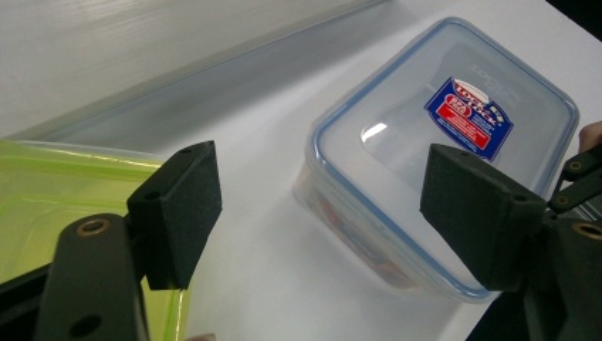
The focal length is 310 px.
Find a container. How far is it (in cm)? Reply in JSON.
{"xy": [455, 95], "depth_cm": 19.7}
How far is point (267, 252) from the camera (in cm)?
19.6
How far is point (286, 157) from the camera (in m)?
0.231
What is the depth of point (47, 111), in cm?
19.1
